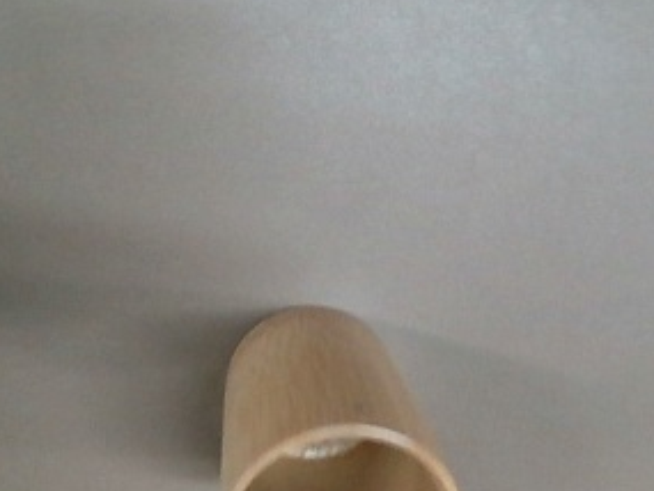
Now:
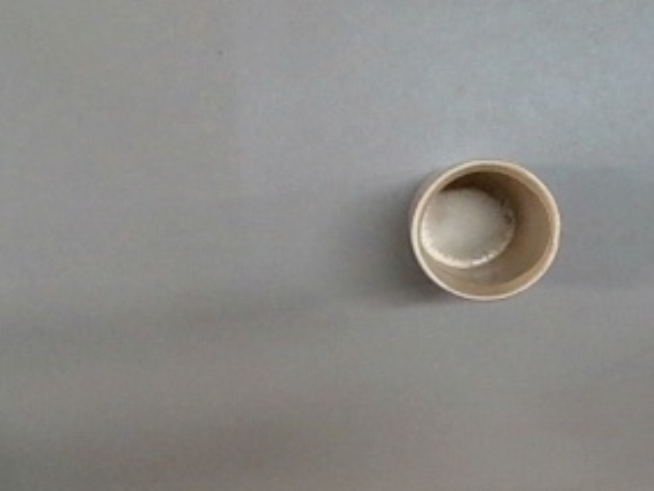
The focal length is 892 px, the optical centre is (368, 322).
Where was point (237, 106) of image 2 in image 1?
out of view
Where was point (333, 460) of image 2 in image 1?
out of view
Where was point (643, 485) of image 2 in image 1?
out of view
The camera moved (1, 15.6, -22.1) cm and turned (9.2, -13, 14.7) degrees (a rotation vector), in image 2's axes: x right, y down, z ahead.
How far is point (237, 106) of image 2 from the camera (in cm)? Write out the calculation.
Match in image 1: out of view, so can't triangulate
Depth by eye ≈ 60.2 cm
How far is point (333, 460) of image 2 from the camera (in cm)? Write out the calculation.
Match in image 1: out of view, so can't triangulate
Depth by eye ≈ 64.2 cm
